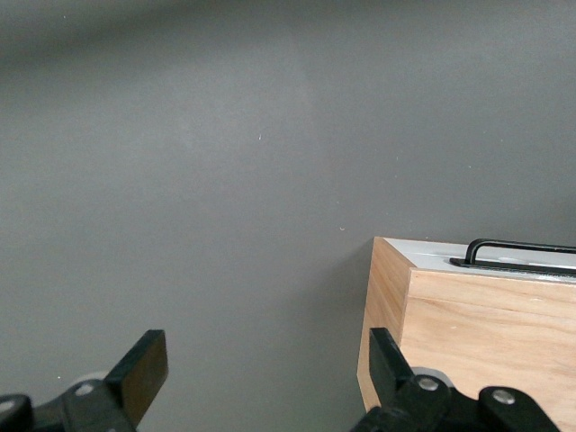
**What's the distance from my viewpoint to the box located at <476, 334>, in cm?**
approx. 38.9 cm

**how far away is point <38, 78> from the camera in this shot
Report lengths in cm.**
approx. 58.6 cm

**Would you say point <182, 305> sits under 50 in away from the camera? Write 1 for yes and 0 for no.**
1

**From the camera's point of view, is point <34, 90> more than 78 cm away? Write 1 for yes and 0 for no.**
0

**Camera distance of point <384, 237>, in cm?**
approx. 60.2 cm

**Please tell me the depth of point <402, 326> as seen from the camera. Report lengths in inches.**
approx. 15.5 in

